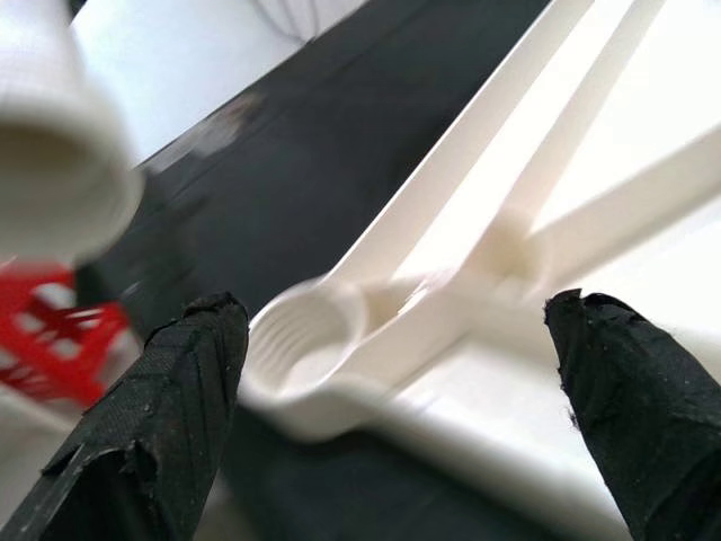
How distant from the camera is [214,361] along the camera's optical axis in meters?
0.082

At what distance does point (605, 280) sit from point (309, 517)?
137 millimetres

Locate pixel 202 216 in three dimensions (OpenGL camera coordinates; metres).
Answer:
(-0.124, 0.039, -0.364)

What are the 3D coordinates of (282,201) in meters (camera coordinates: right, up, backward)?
(-0.055, 0.047, -0.332)

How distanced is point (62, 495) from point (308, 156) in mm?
336

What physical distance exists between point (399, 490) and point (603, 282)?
105 mm

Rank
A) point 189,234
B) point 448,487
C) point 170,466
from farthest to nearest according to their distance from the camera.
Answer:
1. point 189,234
2. point 448,487
3. point 170,466

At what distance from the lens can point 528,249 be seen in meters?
0.187

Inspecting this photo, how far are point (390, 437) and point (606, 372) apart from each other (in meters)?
0.103

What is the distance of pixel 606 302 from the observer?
0.298ft

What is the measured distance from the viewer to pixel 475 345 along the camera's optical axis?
6.46 inches

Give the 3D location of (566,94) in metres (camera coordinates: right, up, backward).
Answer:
(0.116, 0.095, -0.251)

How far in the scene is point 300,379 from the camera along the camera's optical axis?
0.197m

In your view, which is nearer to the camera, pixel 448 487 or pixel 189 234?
pixel 448 487

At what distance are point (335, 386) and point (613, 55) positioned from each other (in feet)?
0.800

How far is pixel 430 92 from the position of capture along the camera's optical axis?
36.3 centimetres

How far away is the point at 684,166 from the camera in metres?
0.187

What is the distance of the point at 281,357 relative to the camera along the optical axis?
205 mm

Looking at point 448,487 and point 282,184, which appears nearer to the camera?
point 448,487

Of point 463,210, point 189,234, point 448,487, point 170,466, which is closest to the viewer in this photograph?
point 170,466

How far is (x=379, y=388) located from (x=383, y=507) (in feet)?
0.127

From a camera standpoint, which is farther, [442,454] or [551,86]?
[551,86]

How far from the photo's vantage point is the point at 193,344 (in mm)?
77
